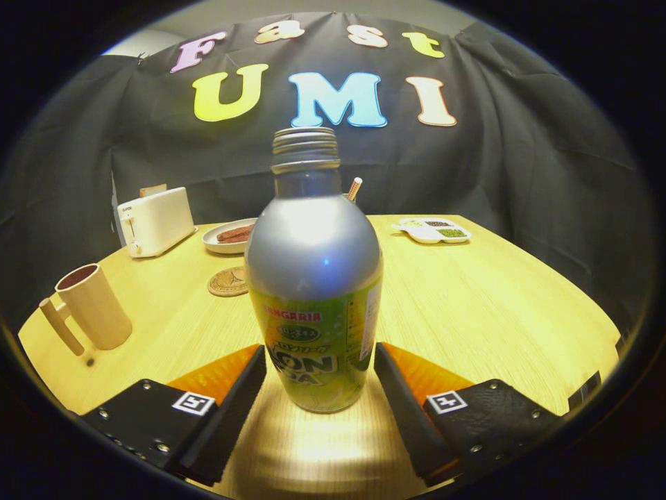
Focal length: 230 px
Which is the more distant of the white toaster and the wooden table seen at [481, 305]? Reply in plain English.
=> The more distant is the white toaster.
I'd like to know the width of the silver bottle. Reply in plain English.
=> I'd estimate 6.0 cm.
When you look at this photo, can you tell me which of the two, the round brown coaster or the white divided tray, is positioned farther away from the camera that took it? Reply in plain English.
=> The white divided tray is further.
